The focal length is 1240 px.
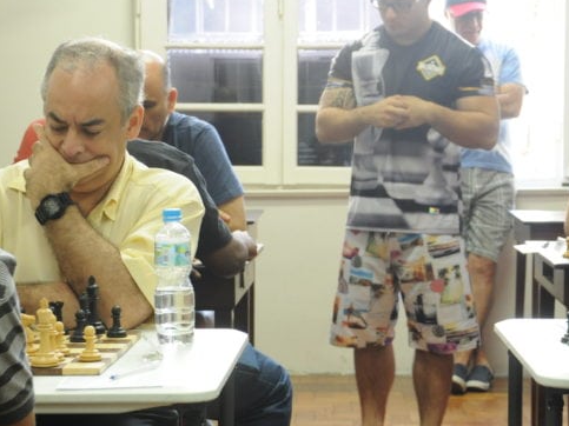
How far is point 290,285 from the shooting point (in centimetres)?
608

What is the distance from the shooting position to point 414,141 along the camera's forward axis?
4.27 meters

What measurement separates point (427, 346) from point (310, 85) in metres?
2.07

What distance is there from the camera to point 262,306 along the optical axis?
6092 millimetres

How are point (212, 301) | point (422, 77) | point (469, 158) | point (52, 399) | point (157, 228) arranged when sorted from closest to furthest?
point (52, 399) < point (157, 228) < point (212, 301) < point (422, 77) < point (469, 158)

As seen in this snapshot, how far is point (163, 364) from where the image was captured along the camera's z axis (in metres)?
2.20

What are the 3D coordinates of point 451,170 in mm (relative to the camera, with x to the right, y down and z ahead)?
(576, -148, 4312)

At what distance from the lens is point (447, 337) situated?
4.31m

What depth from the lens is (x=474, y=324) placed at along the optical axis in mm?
4321

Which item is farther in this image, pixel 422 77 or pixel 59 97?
pixel 422 77

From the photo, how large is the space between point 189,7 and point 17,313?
4.65m

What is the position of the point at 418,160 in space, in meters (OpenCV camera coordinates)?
(0.46, -0.18, 4.27)

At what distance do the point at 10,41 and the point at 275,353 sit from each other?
2009 millimetres

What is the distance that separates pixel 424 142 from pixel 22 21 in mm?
2609

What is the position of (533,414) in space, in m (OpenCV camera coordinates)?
(0.94, 0.76, 4.71)

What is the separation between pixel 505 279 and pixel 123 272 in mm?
3738

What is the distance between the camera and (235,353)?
91.0 inches

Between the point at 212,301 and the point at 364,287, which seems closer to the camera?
the point at 212,301

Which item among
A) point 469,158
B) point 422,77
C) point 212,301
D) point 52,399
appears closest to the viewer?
point 52,399

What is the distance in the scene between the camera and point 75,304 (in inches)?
102

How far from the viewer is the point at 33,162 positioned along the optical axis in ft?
8.81

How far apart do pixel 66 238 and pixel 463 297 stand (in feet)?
6.66

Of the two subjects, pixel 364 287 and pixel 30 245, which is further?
pixel 364 287
